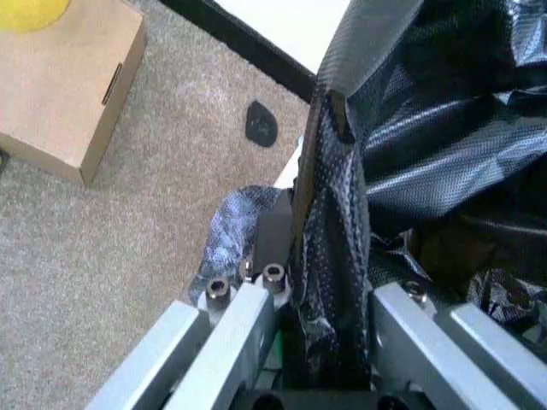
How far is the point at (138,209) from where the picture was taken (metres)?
It's 0.376 m away.
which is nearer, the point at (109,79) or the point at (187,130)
Looks like the point at (109,79).
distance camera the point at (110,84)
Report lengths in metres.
Maybe 0.339 m.
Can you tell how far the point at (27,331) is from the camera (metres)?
0.303 m or so.
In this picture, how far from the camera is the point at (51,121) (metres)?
0.304 m or so.
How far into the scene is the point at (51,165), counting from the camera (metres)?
About 0.318 m.
